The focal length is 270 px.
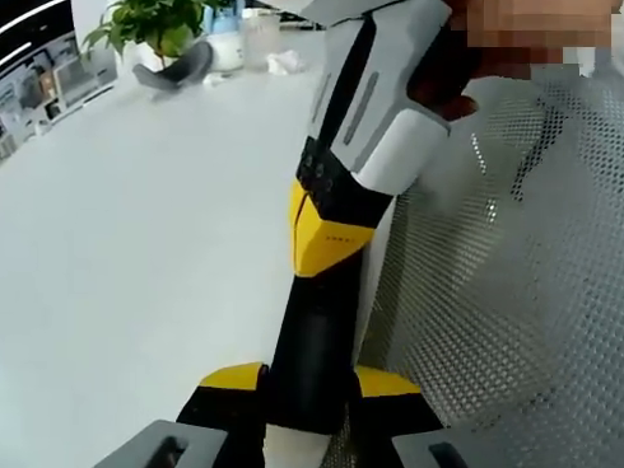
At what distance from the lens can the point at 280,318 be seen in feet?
0.475

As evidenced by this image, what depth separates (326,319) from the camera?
13.3 cm

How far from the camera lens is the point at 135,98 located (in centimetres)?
45.8

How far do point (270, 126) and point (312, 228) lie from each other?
8.92 inches

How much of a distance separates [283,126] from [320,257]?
220 millimetres

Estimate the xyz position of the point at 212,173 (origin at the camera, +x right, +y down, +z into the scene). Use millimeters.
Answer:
(-94, -56, 236)

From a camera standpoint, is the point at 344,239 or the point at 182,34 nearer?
the point at 344,239

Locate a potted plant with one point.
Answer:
[164,13]

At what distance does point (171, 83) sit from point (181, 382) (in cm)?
50.2

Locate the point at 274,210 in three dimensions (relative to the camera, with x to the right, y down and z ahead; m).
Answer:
(-0.028, -0.018, 0.202)

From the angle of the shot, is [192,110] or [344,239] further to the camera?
[192,110]

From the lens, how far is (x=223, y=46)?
44.4cm

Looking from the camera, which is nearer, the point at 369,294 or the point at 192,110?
the point at 369,294

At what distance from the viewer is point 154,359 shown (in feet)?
0.405

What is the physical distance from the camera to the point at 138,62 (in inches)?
19.17

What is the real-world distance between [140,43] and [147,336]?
632 millimetres

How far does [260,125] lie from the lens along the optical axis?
0.982 ft

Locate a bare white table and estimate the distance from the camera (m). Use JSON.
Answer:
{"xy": [120, 223], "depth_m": 0.196}

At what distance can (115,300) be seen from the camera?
146 mm
